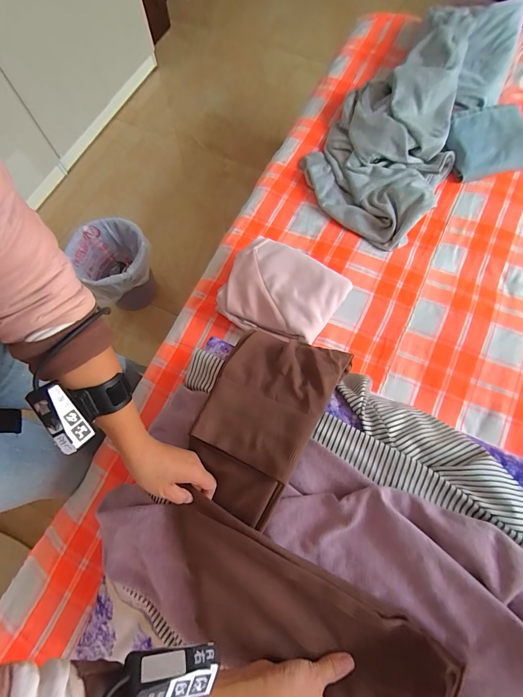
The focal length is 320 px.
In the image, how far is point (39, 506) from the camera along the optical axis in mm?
1034

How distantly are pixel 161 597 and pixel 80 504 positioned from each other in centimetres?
32.2

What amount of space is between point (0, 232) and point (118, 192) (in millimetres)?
1526

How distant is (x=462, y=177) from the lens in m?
0.881

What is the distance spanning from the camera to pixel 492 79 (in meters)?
0.889

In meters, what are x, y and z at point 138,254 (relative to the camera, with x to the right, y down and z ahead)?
(-0.414, -0.309, 1.098)

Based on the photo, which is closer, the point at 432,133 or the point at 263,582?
the point at 263,582

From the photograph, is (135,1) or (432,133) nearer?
(432,133)

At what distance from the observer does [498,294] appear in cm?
74.3

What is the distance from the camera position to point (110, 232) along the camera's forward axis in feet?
3.830

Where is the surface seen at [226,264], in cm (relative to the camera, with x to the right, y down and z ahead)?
(-8.6, -19.6, 78.5)

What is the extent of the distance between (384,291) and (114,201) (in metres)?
1.342

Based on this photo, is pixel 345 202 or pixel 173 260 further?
pixel 173 260

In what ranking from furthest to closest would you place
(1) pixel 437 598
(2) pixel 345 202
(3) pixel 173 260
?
1. (3) pixel 173 260
2. (2) pixel 345 202
3. (1) pixel 437 598

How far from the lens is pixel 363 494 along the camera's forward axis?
369 mm

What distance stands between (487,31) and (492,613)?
4.424 ft

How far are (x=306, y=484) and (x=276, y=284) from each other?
1.315 feet

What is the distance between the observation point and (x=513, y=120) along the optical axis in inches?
34.98

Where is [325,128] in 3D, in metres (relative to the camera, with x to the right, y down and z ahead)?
(0.185, -0.632, 0.979)

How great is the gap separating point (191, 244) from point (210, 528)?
1.343 m

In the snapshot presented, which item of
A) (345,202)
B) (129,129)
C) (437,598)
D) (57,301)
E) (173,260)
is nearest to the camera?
(57,301)

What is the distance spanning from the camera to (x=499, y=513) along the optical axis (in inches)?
13.71

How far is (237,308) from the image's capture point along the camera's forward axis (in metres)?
0.678
